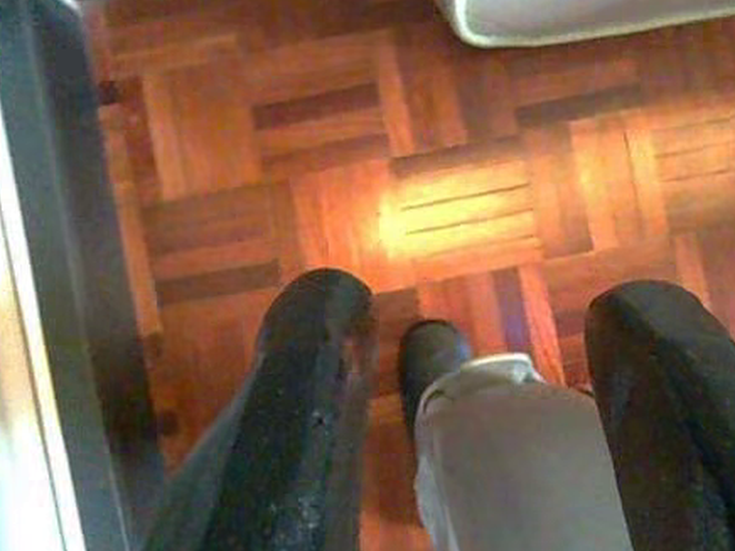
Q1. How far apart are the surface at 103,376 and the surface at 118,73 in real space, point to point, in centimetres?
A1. Straight line: 29 centimetres.

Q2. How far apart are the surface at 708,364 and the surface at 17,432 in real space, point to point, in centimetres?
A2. Straight line: 58 centimetres.

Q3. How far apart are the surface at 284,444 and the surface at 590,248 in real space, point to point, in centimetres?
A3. Straight line: 62 centimetres.

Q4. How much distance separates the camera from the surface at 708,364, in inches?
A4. I'd estimate 3 inches.

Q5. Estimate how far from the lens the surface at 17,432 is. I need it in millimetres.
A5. 550 millimetres from the camera.

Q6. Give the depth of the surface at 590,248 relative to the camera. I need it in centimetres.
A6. Looks like 64 centimetres.

